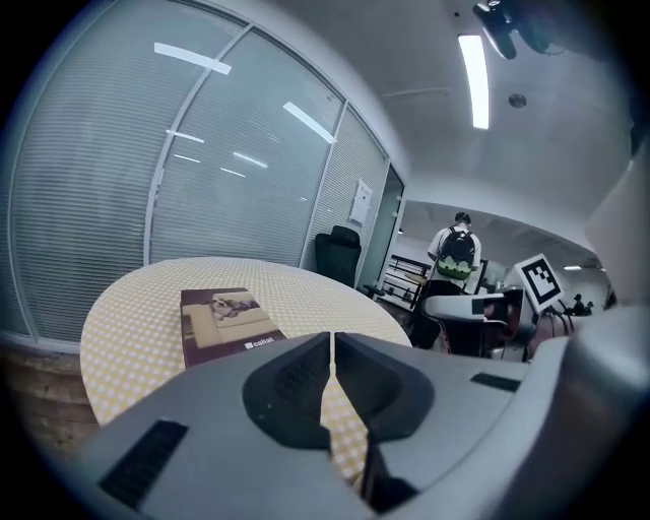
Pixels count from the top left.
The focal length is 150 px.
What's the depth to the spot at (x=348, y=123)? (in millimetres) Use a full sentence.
In camera coordinates, the spot at (x=348, y=123) has a depth of 1222 mm.
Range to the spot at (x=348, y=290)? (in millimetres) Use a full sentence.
The spot at (x=348, y=290) is at a depth of 795 mm.
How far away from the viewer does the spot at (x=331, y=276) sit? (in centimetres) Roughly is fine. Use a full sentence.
The camera sees the spot at (x=331, y=276) at a depth of 141 cm.
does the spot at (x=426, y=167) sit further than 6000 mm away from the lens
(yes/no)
no
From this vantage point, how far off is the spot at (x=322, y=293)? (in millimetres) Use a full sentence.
The spot at (x=322, y=293) lies at roughly 673 mm from the camera.
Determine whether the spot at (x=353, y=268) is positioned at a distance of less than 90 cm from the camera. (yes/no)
no
